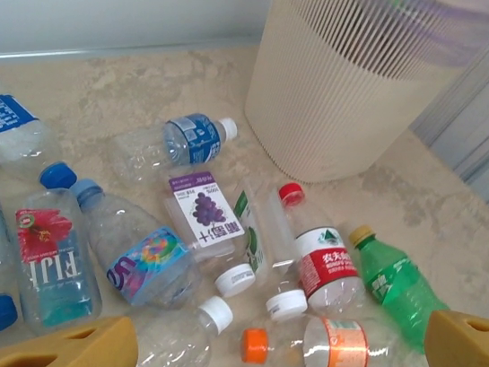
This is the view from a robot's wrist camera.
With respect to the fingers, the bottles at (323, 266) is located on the right.
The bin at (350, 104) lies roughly 0.349 m from the fingertips.
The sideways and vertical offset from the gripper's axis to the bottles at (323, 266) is 0.048 m right and 0.149 m down.
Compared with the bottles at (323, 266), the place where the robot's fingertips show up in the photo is lower.
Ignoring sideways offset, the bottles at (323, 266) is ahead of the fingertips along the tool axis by 0.229 m.
